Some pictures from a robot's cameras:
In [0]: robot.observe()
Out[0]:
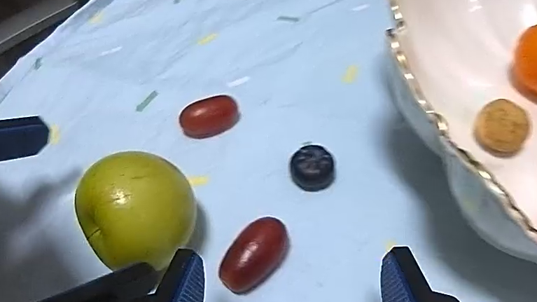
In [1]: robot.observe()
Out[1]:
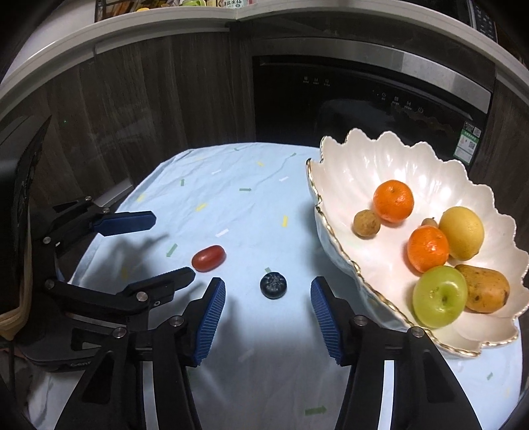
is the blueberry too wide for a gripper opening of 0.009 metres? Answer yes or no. yes
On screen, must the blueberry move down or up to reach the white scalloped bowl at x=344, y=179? up
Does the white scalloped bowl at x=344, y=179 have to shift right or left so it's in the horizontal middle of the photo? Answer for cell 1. left
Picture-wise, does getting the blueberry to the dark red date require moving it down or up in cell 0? down
